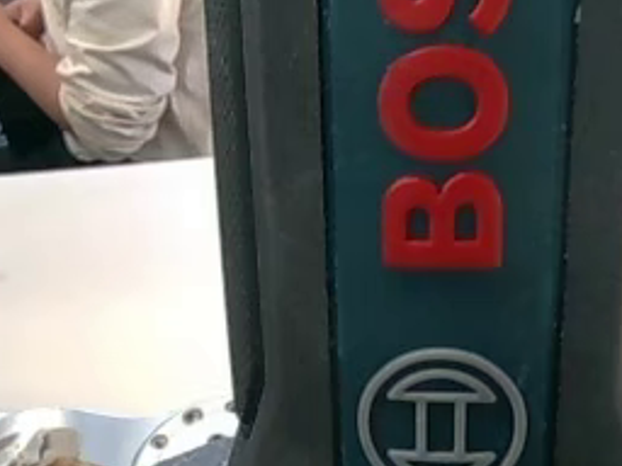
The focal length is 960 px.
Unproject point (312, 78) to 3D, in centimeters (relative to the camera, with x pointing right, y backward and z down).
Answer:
(0.0, -6.4, -1.0)

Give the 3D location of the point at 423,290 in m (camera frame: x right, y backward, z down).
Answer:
(0.008, -0.065, 0.004)

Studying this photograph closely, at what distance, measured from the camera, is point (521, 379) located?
6.5 centimetres

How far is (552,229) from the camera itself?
0.207 ft

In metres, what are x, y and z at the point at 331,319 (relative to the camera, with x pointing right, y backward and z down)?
(0.002, -0.068, 0.006)

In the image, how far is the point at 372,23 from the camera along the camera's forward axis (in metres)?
0.06

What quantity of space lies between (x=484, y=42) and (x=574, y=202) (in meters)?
0.01

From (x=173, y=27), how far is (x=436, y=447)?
1.01 metres

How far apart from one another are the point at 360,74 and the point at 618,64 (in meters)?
0.02

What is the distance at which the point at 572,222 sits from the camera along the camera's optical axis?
0.207 feet

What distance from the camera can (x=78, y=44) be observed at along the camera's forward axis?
1.03 metres

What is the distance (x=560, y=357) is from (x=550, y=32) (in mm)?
22

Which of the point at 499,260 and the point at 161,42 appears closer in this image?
the point at 499,260

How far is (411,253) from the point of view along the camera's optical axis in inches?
2.57

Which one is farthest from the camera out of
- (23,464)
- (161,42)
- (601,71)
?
(161,42)

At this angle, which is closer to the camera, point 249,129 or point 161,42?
point 249,129

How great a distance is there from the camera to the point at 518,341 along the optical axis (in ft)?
0.21

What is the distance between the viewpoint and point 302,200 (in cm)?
6.6

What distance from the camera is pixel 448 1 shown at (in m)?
0.06

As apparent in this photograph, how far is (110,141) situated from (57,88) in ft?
0.46

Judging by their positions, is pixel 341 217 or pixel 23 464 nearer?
pixel 341 217

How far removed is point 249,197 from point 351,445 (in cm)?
1.9

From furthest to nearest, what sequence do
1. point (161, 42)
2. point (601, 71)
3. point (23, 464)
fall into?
point (161, 42) → point (23, 464) → point (601, 71)
